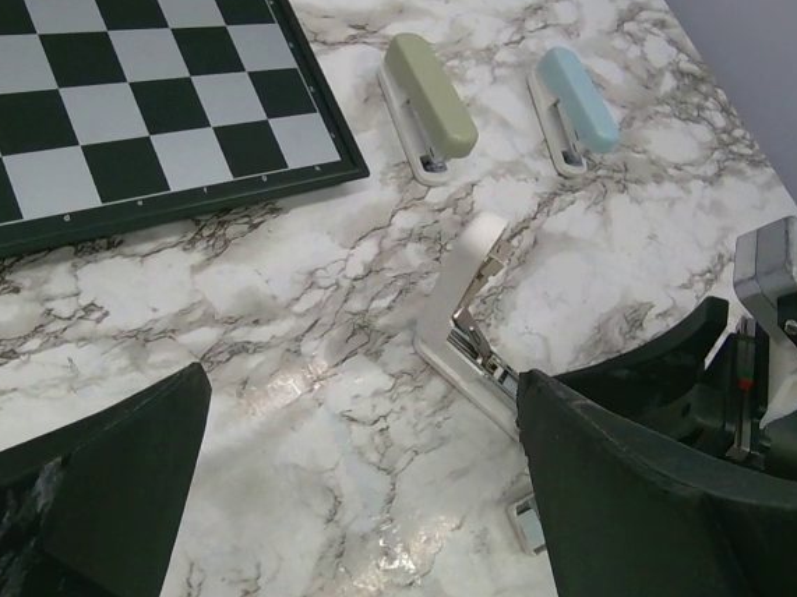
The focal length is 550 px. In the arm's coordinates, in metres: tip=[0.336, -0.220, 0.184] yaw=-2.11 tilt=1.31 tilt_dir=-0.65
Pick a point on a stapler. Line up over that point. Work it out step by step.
Stapler: pixel (437, 130)
Going straight down, the gripper lands at: (251, 463)
Gap right in the image ~ 0.092 m
Gap up in the image ~ 0.211 m
Image right, in the arm's axes = (cos(yaw), sin(yaw)) = (cos(-2.11), sin(-2.11)) = (-0.513, -0.858)
Image up, in the arm's axes = (-sin(yaw), cos(yaw)) = (0.858, -0.513)
Move = gap right * image right + gap up * image up = 0.092 * (-0.513, -0.858) + 0.211 * (0.858, -0.513) = (0.134, -0.187) m
New position = tip + move = (0.336, -0.220) + (0.134, -0.187) = (0.470, -0.407) m
Distance to move = sqrt(0.134**2 + (-0.187)**2) = 0.230 m
Lined up to begin with (within 0.02 m)? 0.230 >= 0.02, so no
